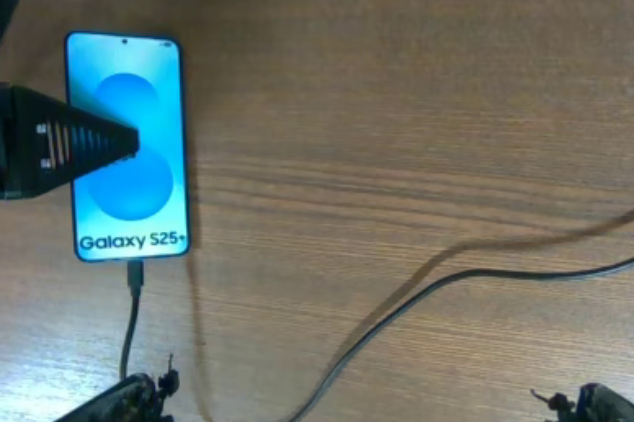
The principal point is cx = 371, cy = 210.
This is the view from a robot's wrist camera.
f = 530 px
1. From the gripper's fingertips, what is the position of the phone, in meters? Axes: x right, y forward, z up.
(-0.180, 0.289, 0.139)
